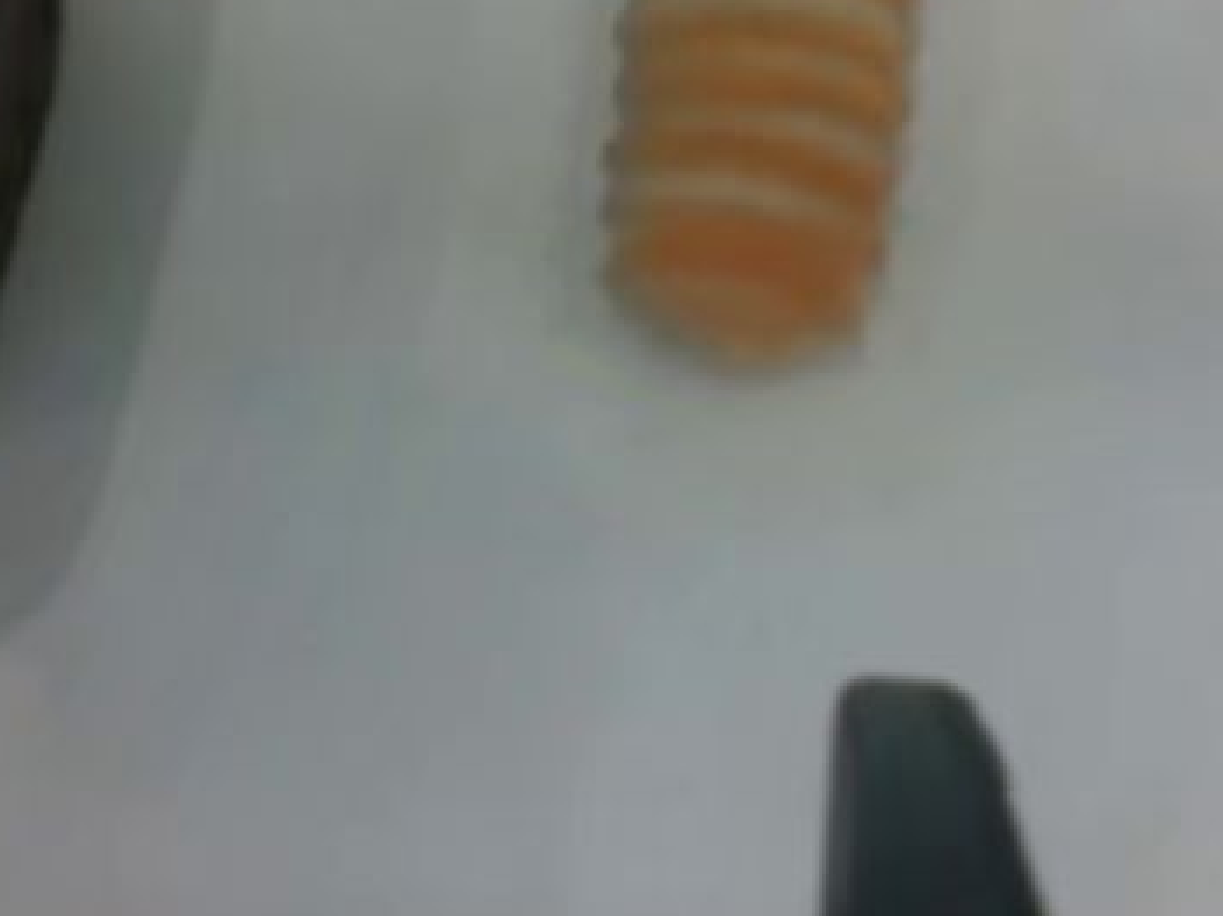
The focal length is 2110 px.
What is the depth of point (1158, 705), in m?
0.412
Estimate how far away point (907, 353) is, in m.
0.445
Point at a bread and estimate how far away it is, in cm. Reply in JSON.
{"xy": [761, 29], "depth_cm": 42.8}
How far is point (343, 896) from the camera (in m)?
0.418
